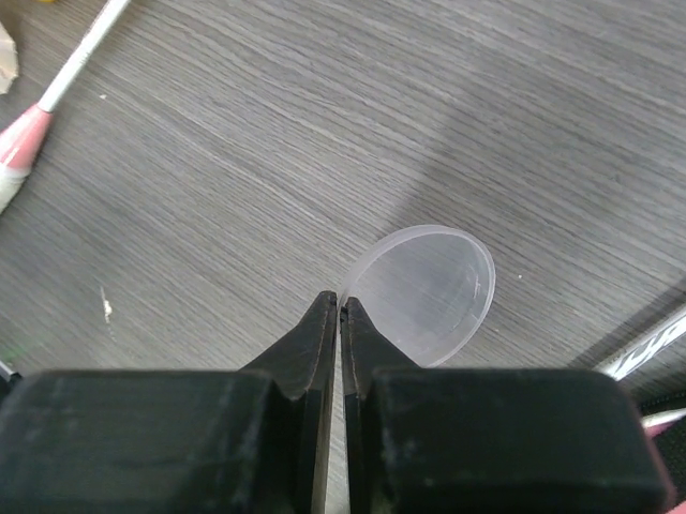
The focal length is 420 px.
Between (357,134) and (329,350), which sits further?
(357,134)

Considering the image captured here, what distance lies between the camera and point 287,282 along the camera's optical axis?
0.21 meters

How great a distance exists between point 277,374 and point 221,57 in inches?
7.14

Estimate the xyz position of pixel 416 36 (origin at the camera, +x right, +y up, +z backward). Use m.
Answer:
(0.030, 0.092, -0.174)

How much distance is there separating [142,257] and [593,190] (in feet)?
0.76

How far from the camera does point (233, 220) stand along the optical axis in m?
0.22

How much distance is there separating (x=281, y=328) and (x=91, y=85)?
176mm

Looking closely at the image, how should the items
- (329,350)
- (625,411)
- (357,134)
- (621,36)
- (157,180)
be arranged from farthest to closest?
1. (157,180)
2. (357,134)
3. (621,36)
4. (329,350)
5. (625,411)

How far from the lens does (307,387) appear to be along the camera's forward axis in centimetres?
7.1

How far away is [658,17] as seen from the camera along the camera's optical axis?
0.15m

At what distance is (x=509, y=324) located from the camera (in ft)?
0.59

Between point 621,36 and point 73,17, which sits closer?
point 621,36

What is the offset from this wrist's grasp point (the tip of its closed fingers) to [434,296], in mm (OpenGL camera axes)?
(43, 0, -39)

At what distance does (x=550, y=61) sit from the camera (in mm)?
159

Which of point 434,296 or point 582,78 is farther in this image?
point 434,296

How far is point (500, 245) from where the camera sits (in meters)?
0.18

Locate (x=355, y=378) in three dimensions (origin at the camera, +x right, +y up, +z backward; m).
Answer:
(0.002, -0.023, -0.078)

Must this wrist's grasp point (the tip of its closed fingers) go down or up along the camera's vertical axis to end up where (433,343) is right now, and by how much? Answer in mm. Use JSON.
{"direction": "down", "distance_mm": 21}

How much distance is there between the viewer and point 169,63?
0.711ft

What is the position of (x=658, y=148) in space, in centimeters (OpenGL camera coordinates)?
(11.5, 4.0, -15.2)

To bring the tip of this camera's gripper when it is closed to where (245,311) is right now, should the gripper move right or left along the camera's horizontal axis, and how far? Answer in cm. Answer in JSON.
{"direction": "left", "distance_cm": 5.0}

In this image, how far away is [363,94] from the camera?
0.18 meters

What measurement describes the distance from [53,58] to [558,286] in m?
0.30

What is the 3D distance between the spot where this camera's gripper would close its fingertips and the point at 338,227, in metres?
0.06

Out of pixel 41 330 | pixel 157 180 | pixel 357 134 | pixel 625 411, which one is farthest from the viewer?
pixel 41 330

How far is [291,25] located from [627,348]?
0.650ft

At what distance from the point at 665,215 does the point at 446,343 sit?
0.10 m
